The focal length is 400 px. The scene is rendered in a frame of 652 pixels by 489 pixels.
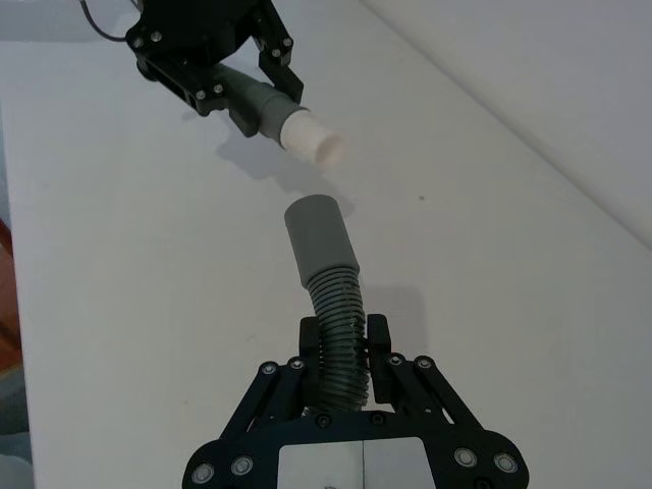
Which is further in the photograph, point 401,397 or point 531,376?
point 531,376

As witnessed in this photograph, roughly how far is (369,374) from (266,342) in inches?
5.03

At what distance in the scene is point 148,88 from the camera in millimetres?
406

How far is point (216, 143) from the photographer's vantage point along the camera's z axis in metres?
0.376

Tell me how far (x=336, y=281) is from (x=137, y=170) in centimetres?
25.9

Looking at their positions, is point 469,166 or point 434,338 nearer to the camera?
point 434,338

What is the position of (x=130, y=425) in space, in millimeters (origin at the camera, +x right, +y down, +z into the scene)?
(-118, 109, 238)

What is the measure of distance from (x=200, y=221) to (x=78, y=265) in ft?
0.305

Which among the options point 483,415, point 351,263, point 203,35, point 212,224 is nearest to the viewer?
point 351,263

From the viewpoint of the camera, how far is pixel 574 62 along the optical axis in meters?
0.381

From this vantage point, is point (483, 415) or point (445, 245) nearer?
point (483, 415)

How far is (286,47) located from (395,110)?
251 millimetres

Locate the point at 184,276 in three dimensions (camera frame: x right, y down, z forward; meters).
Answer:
(-0.106, 0.024, 0.295)

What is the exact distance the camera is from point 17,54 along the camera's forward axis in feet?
1.389

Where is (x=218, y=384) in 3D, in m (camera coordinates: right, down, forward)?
(-0.070, 0.090, 0.257)

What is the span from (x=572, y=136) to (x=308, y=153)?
34.6 centimetres

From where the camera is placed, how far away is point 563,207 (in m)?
0.396

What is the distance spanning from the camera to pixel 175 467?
226mm

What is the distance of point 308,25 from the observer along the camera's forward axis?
0.535m

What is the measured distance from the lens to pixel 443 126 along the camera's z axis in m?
0.444

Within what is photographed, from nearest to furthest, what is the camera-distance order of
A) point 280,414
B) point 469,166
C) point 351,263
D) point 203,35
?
1. point 280,414
2. point 351,263
3. point 203,35
4. point 469,166

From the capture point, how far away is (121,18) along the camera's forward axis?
467 mm

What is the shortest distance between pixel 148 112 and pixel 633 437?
0.477 meters
